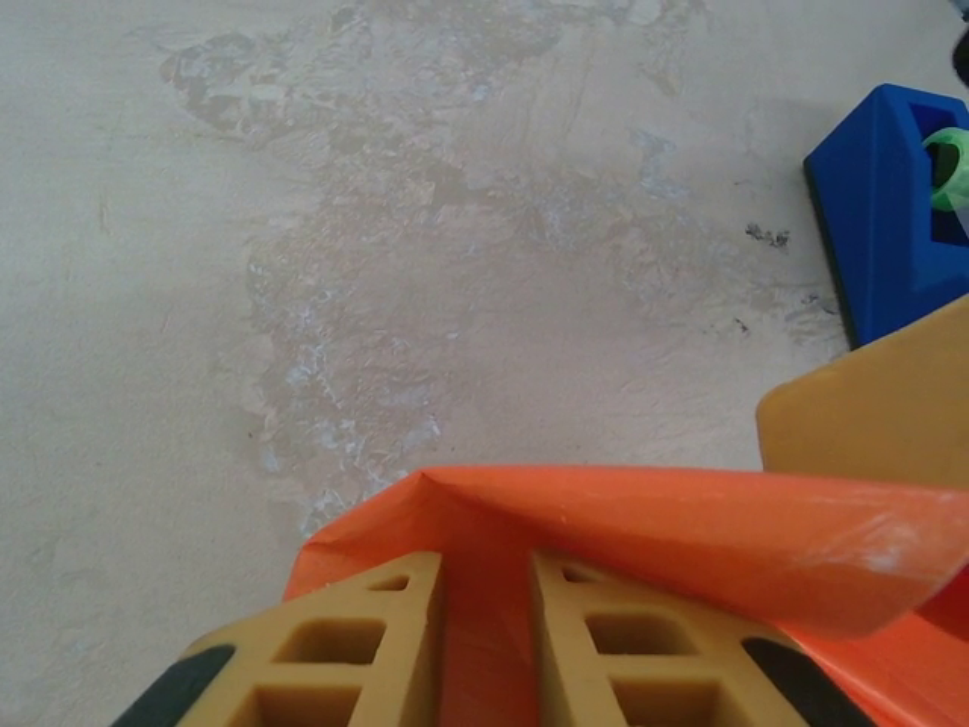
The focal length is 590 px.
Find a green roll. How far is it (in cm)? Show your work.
Position in the image: (950, 190)
Endpoints: (946, 129), (946, 211)
Size in the image = 211 - 129 = 82 px
Actual size ≈ 4.5 cm
Depth = focal length · actual size / size in the image = 590 · 4.5 / 82 = 32.4 cm
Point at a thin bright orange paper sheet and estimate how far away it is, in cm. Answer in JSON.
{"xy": [833, 561], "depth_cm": 6.8}
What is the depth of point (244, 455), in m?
0.24
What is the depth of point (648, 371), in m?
0.30
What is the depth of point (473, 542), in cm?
9.3
